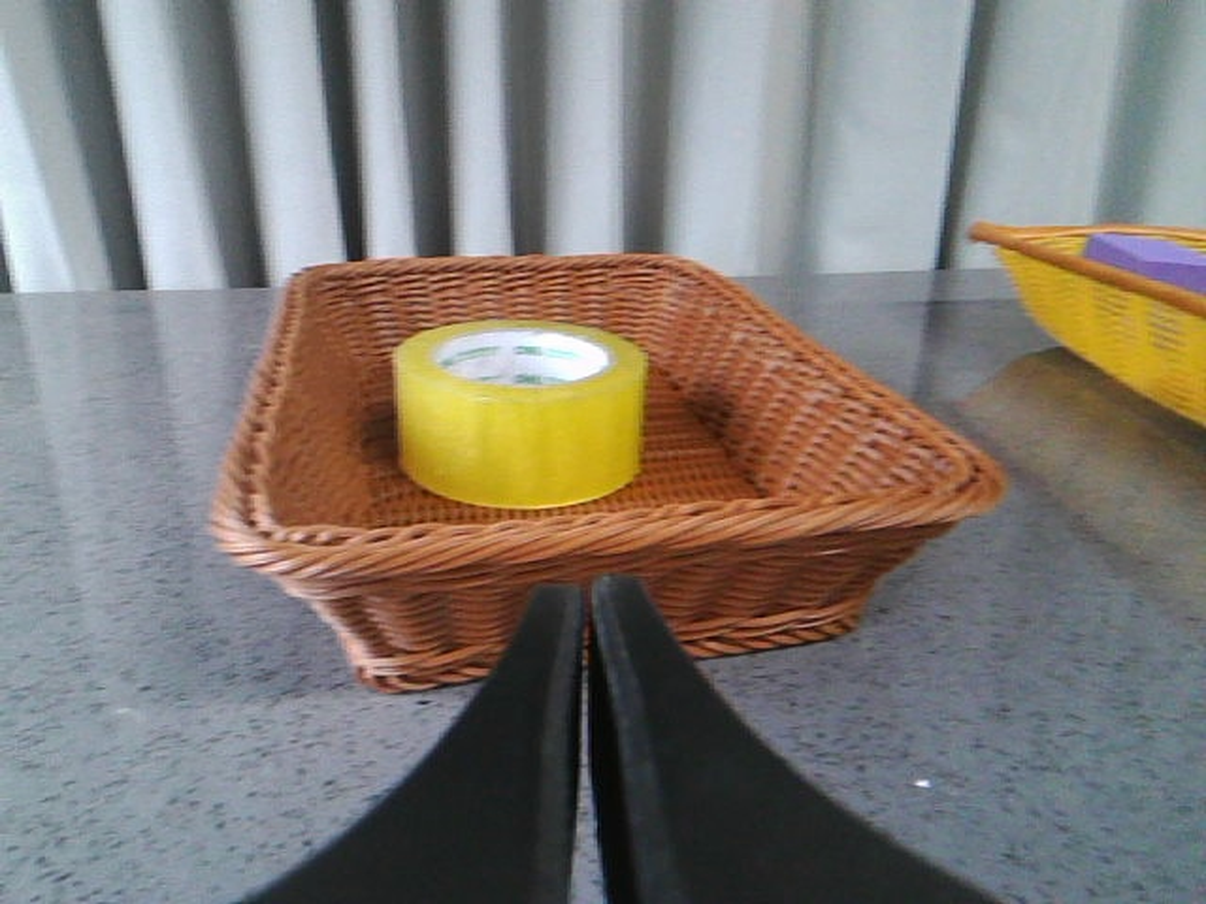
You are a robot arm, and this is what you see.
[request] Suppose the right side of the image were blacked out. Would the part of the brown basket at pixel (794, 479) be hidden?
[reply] yes
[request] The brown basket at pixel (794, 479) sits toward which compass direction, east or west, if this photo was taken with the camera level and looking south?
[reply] west
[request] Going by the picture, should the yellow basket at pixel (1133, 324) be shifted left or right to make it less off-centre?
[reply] left
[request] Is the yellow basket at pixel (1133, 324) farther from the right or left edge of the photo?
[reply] left
